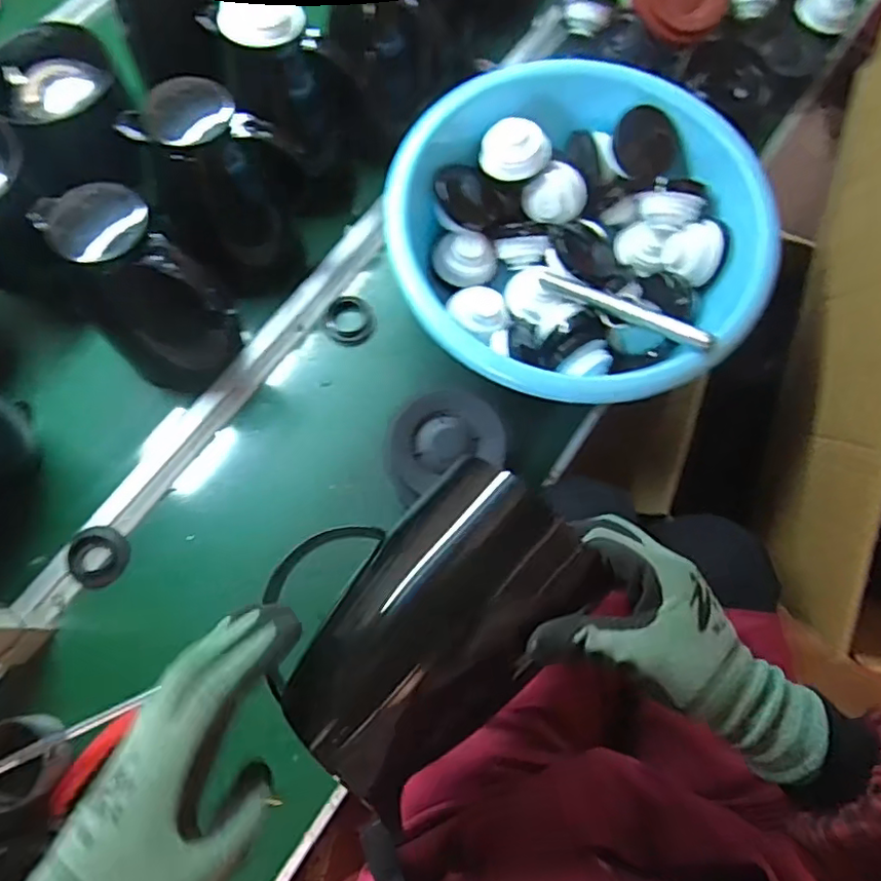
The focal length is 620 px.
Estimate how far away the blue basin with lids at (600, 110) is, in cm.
70.0
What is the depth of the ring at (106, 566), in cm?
64.6
